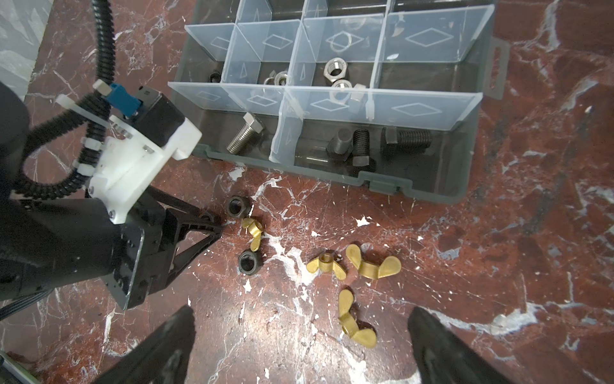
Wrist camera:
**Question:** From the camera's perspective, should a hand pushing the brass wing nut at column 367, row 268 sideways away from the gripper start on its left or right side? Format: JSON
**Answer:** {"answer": "left"}

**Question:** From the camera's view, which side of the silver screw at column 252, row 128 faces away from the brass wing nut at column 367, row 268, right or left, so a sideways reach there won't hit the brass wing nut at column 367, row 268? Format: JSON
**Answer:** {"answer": "left"}

